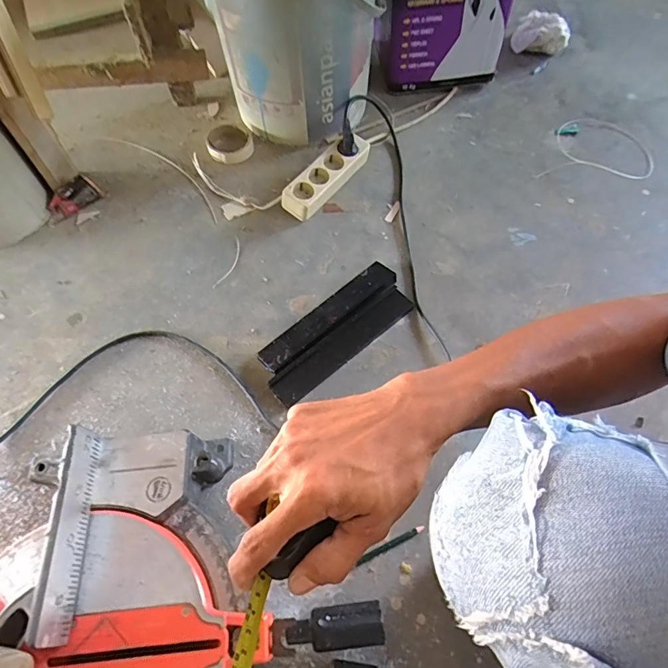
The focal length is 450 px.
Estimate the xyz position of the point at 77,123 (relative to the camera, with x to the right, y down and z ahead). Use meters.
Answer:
(-0.531, -0.436, 0.934)

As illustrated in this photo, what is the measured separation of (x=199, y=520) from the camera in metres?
0.514

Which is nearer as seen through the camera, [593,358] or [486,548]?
[486,548]

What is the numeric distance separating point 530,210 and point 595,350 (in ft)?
1.842

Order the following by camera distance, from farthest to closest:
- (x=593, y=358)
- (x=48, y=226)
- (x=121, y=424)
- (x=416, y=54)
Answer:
(x=416, y=54) → (x=48, y=226) → (x=121, y=424) → (x=593, y=358)

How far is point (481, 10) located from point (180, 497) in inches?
39.10

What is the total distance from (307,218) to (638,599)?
2.367 feet

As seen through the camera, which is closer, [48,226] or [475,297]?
[475,297]

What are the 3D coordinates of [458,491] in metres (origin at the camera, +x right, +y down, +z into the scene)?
(0.060, 0.075, 0.217)

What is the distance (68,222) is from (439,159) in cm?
69.8

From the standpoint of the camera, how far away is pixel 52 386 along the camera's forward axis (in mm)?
651

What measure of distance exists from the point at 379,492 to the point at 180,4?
0.914 metres

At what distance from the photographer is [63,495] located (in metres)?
0.458

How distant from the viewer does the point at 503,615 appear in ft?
0.569

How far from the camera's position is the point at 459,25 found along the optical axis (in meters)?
0.894

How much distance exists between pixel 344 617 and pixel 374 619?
1.20 inches

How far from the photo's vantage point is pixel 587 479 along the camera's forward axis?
0.182m

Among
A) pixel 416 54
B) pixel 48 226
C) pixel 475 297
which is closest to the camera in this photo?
pixel 475 297

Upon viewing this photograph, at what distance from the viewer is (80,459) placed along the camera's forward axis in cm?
48.9

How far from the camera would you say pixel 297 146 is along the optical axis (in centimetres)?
90.4

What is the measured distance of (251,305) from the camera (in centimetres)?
71.9

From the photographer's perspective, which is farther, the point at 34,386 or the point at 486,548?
the point at 34,386

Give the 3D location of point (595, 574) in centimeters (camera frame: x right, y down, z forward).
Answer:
(9.4, 8.6, 16.1)
